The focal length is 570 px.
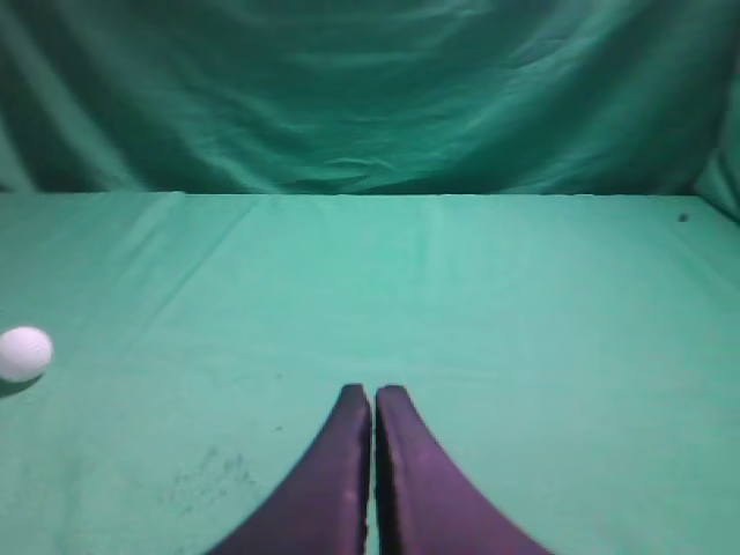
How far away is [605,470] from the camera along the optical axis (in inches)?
13.06

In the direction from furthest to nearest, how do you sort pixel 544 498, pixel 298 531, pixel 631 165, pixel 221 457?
pixel 631 165
pixel 221 457
pixel 544 498
pixel 298 531

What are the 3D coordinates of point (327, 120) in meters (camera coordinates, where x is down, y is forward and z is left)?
(-0.171, 0.712, 0.056)

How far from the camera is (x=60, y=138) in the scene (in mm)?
774

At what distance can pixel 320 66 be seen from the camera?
67.7 cm

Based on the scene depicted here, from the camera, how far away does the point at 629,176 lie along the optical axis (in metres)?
0.69

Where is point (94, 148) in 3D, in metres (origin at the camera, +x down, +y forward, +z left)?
(-0.147, 0.778, 0.378)

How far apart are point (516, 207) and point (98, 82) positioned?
1.795 feet

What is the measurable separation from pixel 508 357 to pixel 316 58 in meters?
0.43

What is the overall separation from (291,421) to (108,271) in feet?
1.05

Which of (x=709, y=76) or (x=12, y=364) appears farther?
(x=709, y=76)

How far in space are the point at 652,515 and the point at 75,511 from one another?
322 millimetres

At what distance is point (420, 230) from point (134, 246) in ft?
1.05

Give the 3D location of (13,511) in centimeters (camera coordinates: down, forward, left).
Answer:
(14.9, 33.2, 21.0)

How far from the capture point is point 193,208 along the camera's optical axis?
729 millimetres

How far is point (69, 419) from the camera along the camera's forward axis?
0.40m

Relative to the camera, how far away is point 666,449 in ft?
1.12

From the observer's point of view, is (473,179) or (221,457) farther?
(473,179)

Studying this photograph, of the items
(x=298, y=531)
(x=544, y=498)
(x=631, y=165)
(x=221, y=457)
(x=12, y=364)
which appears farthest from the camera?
(x=631, y=165)

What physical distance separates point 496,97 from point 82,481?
1.826ft

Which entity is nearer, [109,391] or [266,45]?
[109,391]

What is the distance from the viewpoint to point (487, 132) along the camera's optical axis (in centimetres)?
69.0

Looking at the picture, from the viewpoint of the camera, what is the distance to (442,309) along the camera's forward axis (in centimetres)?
48.7
